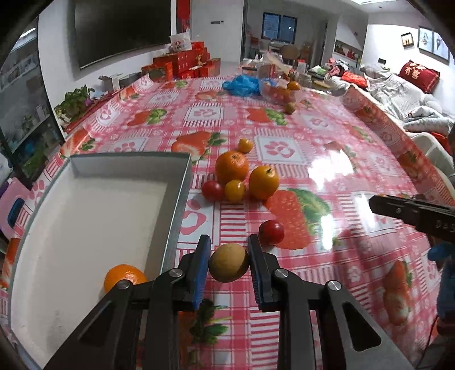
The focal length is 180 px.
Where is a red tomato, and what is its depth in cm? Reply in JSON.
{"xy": [212, 190], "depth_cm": 18.3}
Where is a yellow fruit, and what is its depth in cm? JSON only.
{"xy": [228, 263], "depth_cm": 10.1}
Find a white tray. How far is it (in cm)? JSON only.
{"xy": [111, 210], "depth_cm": 17.3}
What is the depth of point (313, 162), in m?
0.247
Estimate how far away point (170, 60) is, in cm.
156.6
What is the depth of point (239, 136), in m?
0.278
